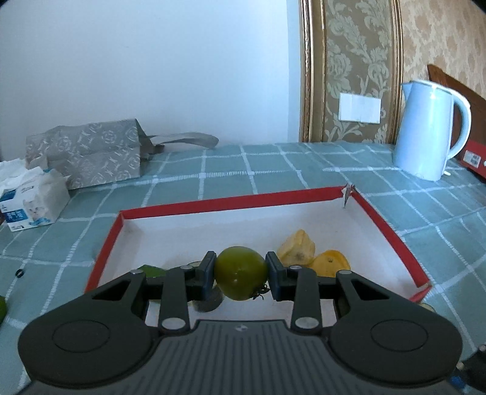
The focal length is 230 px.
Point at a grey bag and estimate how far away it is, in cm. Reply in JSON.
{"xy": [102, 152], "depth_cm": 39.3}
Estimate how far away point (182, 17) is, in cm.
50.2
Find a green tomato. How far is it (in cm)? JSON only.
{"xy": [240, 269], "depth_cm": 12.3}
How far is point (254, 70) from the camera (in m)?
0.62
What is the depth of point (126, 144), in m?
0.40
